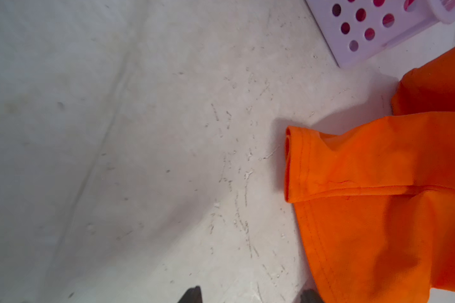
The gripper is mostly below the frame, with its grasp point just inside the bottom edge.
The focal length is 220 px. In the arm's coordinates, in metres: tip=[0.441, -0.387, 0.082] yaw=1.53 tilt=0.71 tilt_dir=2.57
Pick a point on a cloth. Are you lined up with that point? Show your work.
Cloth: at (428, 197)
Where the gripper would land if lowered straight down: (221, 269)
Error right in the picture ≈ 0.171 m
Error up in the picture ≈ 0.046 m
Picture right, in the arm's axes = (cos(yaw), sin(yaw)) = (cos(1.53), sin(1.53)) = (0.041, 0.999)
Picture up, in the arm's axes = (-sin(yaw), cos(yaw)) = (-0.999, 0.041)
Move = error right * picture right + error up * picture up = 0.171 * (0.041, 0.999) + 0.046 * (-0.999, 0.041) = (-0.039, 0.173) m
New position = tip + move = (0.441, -0.387) + (-0.039, 0.173) = (0.402, -0.214) m
Distance to move = sqrt((-0.039)^2 + 0.173^2) = 0.177 m
Lined up (within 0.02 m)? 0.177 >= 0.02, so no
